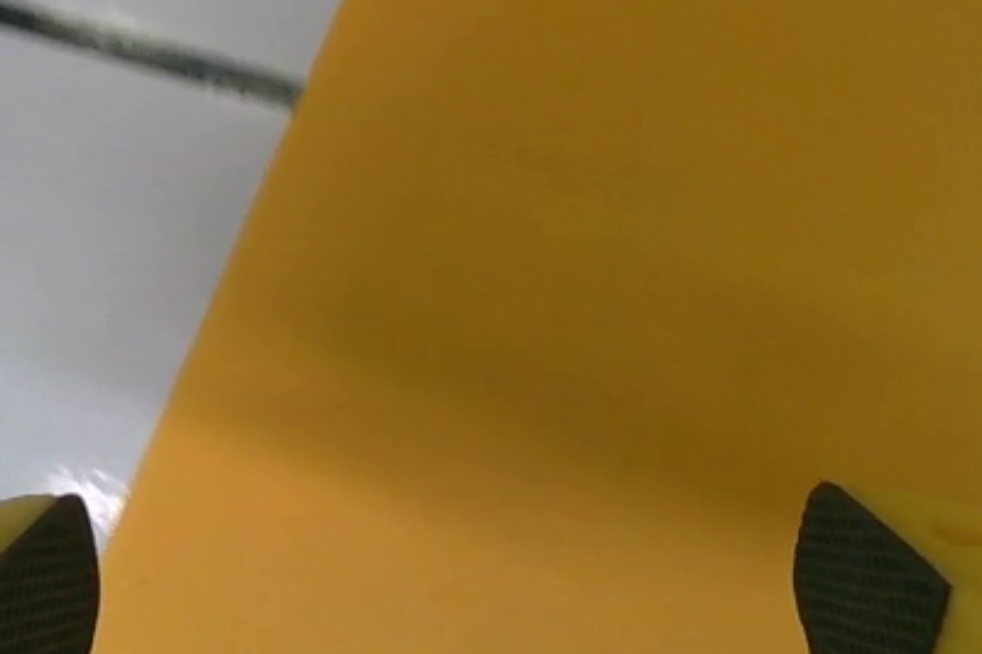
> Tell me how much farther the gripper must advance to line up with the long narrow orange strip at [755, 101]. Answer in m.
Approx. 0.040 meters
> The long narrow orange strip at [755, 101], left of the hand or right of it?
Right
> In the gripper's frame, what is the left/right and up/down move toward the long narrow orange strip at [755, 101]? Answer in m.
Right: 0.037 meters, then up: 0.030 meters
